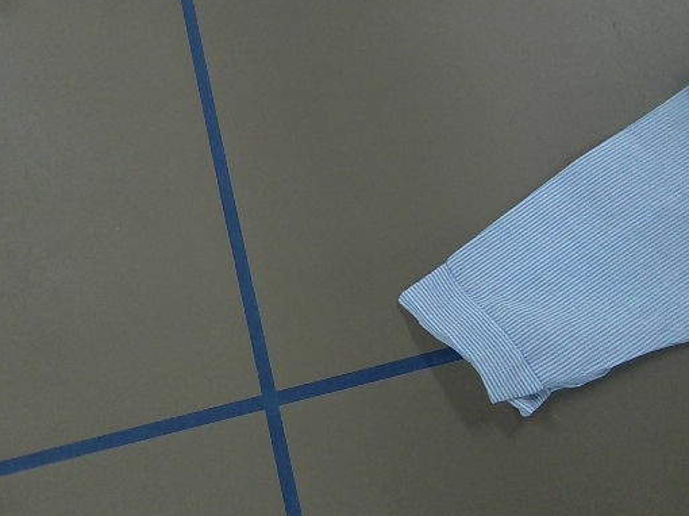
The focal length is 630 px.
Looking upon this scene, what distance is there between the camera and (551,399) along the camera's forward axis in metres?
0.423

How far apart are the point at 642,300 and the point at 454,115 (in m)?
0.187

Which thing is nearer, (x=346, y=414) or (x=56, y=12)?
(x=346, y=414)

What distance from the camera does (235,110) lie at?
1.603ft

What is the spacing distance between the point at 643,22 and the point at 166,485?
48.8cm

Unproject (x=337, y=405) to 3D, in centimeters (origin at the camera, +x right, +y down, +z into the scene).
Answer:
(-0.5, 10.1, 43.1)

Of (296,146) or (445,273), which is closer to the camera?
(445,273)

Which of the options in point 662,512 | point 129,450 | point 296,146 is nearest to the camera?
point 662,512

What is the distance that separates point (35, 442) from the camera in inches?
17.28

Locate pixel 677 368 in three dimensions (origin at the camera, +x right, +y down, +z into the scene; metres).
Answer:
(0.220, 0.073, 0.420)

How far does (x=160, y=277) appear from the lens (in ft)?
1.512

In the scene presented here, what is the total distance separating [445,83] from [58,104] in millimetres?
309

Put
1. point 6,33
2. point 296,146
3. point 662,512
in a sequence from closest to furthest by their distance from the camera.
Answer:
point 662,512
point 296,146
point 6,33

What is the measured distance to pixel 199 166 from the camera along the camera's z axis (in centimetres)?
47.9

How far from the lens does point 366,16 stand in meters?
0.500

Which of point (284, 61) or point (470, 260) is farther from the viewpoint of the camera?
point (284, 61)

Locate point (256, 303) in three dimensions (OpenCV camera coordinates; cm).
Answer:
(-6.4, 3.2, 45.1)

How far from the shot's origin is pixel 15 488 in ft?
1.421

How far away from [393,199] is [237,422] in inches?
7.60

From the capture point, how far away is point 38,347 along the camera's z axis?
45.5 cm

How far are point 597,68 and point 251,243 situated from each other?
29.2cm

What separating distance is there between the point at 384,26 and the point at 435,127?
0.096 meters

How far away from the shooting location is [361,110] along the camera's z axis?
481 millimetres
